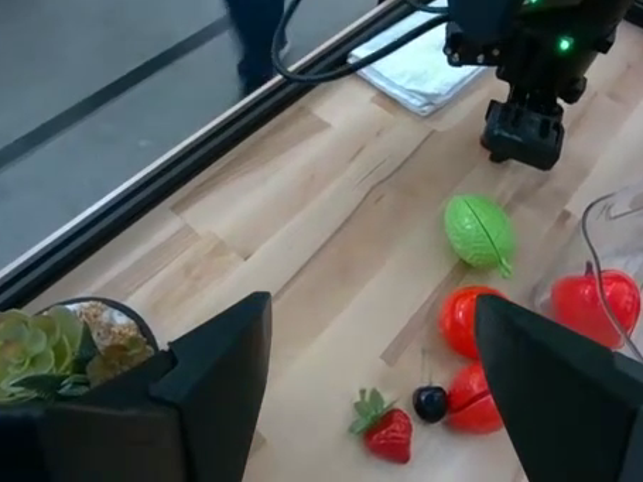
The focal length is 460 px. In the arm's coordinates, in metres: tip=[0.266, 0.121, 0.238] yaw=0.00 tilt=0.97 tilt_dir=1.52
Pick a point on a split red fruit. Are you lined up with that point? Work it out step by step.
Split red fruit: pixel (578, 311)
Spot straight below the gripper: (325, 466)
Offset right in the picture ≈ 0.175 m
Offset up in the picture ≈ 0.091 m
Picture right, in the arm's axes = (cos(yaw), sin(yaw)) = (cos(0.00), sin(0.00)) = (1.000, 0.000)
Picture up, in the arm's axes = (-sin(yaw), cos(yaw)) = (0.000, 1.000)
Move = offset right · picture right + offset up · picture up = 0.175 · (1.000, 0.000) + 0.091 · (0.000, 1.000) = (0.175, 0.091) m
New position = tip + move = (0.266, 0.121) + (0.175, 0.091) = (0.441, 0.212) m
Length of the move = √(0.175² + 0.091²) = 0.197 m
Lined up (within 0.02 m)? 0.197 ≥ 0.02, so no
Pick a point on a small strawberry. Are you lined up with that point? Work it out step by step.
Small strawberry: pixel (380, 426)
Spot straight below the gripper: (325, 466)
Offset right in the picture ≈ 0.034 m
Offset up in the picture ≈ 0.020 m
Picture right, in the arm's axes = (cos(yaw), sin(yaw)) = (cos(0.00), sin(0.00)) = (1.000, 0.000)
Picture up, in the arm's axes = (-sin(yaw), cos(yaw)) = (0.000, 1.000)
Move = offset right · picture right + offset up · picture up = 0.034 · (1.000, 0.000) + 0.020 · (0.000, 1.000) = (0.034, 0.020) m
New position = tip + move = (0.266, 0.121) + (0.034, 0.020) = (0.300, 0.141) m
Length of the move = √(0.034² + 0.020²) = 0.039 m
Lined up (within 0.02 m)? 0.039 ≥ 0.02, so no
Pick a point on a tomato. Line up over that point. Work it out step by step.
Tomato: pixel (459, 307)
Spot straight below the gripper: (325, 466)
Offset right in the picture ≈ 0.092 m
Offset up in the picture ≈ 0.095 m
Picture right, in the arm's axes = (cos(yaw), sin(yaw)) = (cos(0.00), sin(0.00)) = (1.000, 0.000)
Picture up, in the arm's axes = (-sin(yaw), cos(yaw)) = (0.000, 1.000)
Move = offset right · picture right + offset up · picture up = 0.092 · (1.000, 0.000) + 0.095 · (0.000, 1.000) = (0.092, 0.095) m
New position = tip + move = (0.266, 0.121) + (0.092, 0.095) = (0.358, 0.216) m
Length of the move = √(0.092² + 0.095²) = 0.132 m
Already lined up (within 0.02 m)? 0.132 ≥ 0.02, so no
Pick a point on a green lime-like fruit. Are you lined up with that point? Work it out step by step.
Green lime-like fruit: pixel (478, 225)
Spot straight below the gripper: (325, 466)
Offset right in the picture ≈ 0.114 m
Offset up in the picture ≈ 0.160 m
Picture right, in the arm's axes = (cos(yaw), sin(yaw)) = (cos(0.00), sin(0.00)) = (1.000, 0.000)
Picture up, in the arm's axes = (-sin(yaw), cos(yaw)) = (0.000, 1.000)
Move = offset right · picture right + offset up · picture up = 0.114 · (1.000, 0.000) + 0.160 · (0.000, 1.000) = (0.114, 0.160) m
New position = tip + move = (0.266, 0.121) + (0.114, 0.160) = (0.380, 0.281) m
Length of the move = √(0.114² + 0.160²) = 0.196 m
Lined up (within 0.02 m)? 0.196 ≥ 0.02, so no
